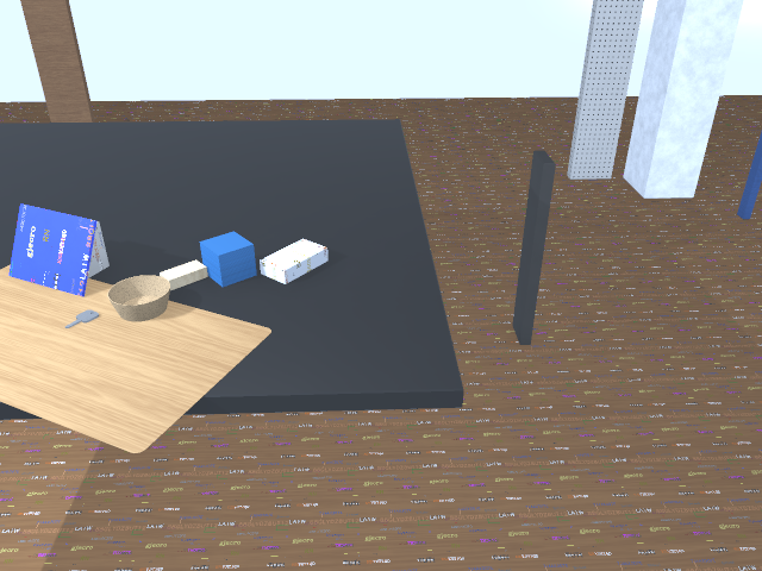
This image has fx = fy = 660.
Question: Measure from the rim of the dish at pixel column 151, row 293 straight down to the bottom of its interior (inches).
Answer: 1.1

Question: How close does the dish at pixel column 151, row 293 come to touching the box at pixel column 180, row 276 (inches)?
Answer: 0.7

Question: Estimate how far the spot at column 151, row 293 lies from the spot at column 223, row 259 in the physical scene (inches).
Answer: 4.4

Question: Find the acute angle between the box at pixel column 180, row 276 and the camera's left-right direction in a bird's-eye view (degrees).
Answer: 43

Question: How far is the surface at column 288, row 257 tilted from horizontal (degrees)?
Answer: 0

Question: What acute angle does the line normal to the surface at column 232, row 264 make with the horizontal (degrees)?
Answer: 0

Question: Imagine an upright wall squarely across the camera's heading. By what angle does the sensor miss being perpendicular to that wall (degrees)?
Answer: 60

